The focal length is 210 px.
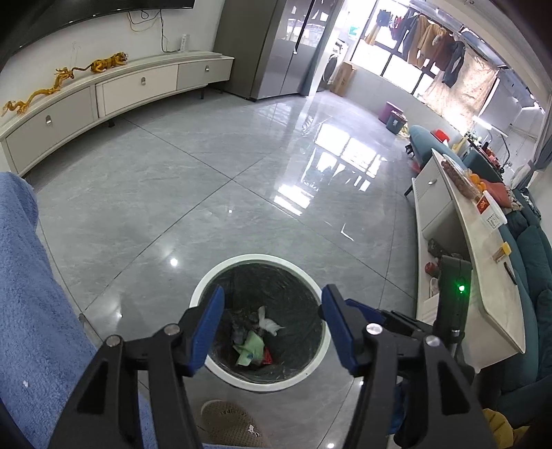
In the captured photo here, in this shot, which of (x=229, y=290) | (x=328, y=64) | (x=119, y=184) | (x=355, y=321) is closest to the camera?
(x=355, y=321)

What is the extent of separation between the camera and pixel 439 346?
56 mm

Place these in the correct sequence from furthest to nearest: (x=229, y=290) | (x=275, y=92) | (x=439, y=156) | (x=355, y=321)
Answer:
1. (x=275, y=92)
2. (x=439, y=156)
3. (x=229, y=290)
4. (x=355, y=321)

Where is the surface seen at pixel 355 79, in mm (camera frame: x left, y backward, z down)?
(-1429, -2748, -2639)

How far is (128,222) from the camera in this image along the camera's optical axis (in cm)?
65.2

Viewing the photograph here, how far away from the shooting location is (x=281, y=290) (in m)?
0.463

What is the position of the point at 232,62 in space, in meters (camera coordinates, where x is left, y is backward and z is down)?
(0.353, -1.392, -1.488)

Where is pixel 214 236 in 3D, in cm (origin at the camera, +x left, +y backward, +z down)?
(20.4, -72.3, 1.4)

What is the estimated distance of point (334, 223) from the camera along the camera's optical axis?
3.058 feet

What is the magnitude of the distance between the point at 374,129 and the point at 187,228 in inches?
103.69

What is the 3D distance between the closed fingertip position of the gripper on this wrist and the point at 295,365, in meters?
0.280

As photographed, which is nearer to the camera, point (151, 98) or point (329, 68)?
point (151, 98)

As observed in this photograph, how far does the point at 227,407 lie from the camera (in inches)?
14.77

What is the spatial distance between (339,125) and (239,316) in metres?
1.992

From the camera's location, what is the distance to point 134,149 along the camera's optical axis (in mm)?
888

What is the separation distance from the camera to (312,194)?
1016mm

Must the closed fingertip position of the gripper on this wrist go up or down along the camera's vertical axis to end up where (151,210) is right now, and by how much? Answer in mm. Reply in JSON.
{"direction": "up", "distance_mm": 118}

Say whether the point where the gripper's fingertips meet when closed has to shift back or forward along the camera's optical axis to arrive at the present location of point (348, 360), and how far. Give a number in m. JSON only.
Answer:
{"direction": "back", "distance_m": 0.063}

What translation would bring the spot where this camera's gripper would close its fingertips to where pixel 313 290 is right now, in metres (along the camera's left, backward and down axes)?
(-0.078, -0.265, 0.078)

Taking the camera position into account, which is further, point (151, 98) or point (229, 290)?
point (151, 98)

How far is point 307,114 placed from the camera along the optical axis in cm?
178.0

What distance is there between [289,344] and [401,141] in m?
3.128

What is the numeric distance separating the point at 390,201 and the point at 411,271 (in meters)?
0.524

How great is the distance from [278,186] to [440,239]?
2.745 feet

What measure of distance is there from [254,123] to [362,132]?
1.302 m

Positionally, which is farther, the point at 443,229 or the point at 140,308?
the point at 443,229

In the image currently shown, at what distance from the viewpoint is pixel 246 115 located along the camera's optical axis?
140.7cm
